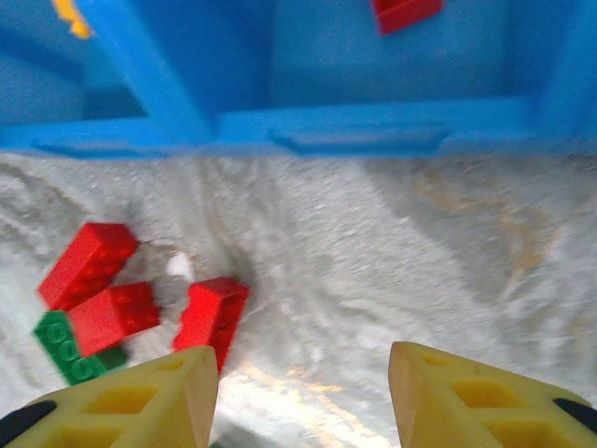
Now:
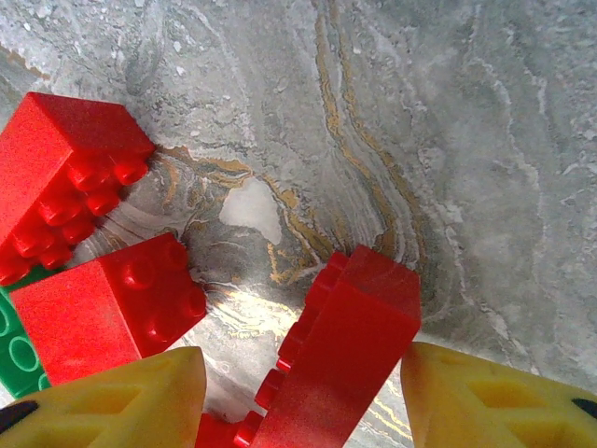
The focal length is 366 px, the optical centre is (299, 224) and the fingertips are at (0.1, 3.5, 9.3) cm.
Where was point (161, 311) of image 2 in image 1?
[136, 316]
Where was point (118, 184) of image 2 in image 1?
[120, 259]
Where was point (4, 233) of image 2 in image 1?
[67, 284]
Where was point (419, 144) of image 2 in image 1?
[243, 229]
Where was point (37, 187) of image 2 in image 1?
[84, 260]
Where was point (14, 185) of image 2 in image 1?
[74, 261]
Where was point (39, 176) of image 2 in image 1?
[85, 256]
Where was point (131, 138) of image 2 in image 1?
[127, 238]
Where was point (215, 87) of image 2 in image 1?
[164, 212]
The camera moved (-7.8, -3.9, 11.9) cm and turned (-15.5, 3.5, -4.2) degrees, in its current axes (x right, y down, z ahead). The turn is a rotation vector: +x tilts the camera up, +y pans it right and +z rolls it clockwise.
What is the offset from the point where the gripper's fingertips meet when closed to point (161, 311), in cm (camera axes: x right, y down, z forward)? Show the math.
Match in image 1: (136, 316)
Lens distortion: small
With the camera's turn undone = (136, 316) rotated by (15.5, -3.5, 4.2) degrees = (110, 203)
Shift in y = 203 - 311 = -108 px
Pixels from centre = 203 - 224 = -21 px
Depth = (focal length × move down - pixels from centre × move ahead) / shift = (366 × (-3.9) - (-21) × 11.9) / (-108) = (-1427.4 - (-249.9)) / (-108) = -1177.5 / (-108) = 10.9 cm
Right of the camera = (x - centre x) × depth / focal length = (161 - 299) × 10.9 / 366 = -4.1 cm
Down from the camera = (y - centre y) × depth / focal length = (311 - 224) × 10.9 / 366 = 2.6 cm
Offset = (right, down, depth) - fingertips = (-4.1, 2.6, 10.9) - (0.1, 3.5, 9.3) = (-4.2, -0.9, 1.6) cm
Is that point where the fingertips would close? no
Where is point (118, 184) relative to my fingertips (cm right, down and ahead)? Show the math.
Match in image 1: (120, 259)
Lens distortion: small
With the camera's turn undone = (120, 259) rotated by (15.5, -3.5, 4.2) degrees = (90, 144)
Shift in y = 144 - 184 = -40 px
Pixels from centre = 144 - 224 = -80 px
Depth = (focal length × move down - pixels from centre × move ahead) / shift = (366 × (-3.9) - (-80) × 11.9) / (-40) = (-1427.4 - (-952)) / (-40) = -475.4 / (-40) = 11.9 cm
Right of the camera = (x - centre x) × depth / focal length = (118 - 299) × 11.9 / 366 = -5.9 cm
Down from the camera = (y - centre y) × depth / focal length = (184 - 224) × 11.9 / 366 = -1.3 cm
Offset = (right, down, depth) - fingertips = (-5.9, -1.3, 11.9) - (0.1, 3.5, 9.3) = (-6.0, -4.8, 2.6) cm
Is that point where the fingertips would close? no
